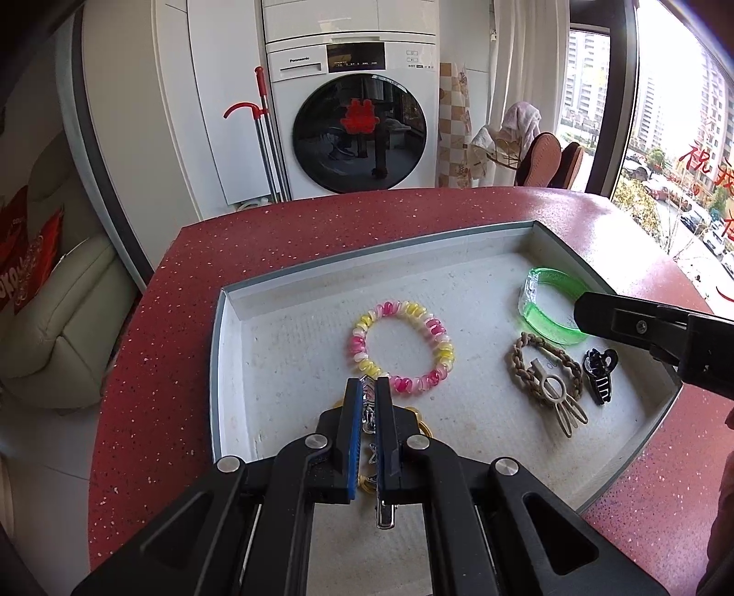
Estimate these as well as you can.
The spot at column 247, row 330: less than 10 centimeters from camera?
no

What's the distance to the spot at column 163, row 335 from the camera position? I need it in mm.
207 millimeters

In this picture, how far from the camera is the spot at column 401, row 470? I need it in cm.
7.1 centimeters

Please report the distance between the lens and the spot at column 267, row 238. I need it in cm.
29.3 centimeters

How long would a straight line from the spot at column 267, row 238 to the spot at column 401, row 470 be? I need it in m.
0.284 meters

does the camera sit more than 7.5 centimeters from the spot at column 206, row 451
yes

